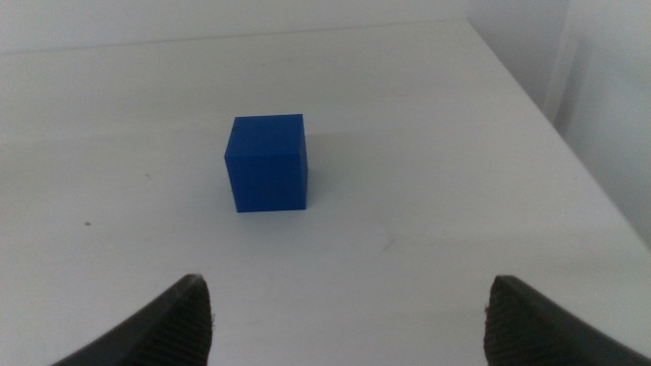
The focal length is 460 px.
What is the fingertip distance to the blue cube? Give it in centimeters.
19.5 cm

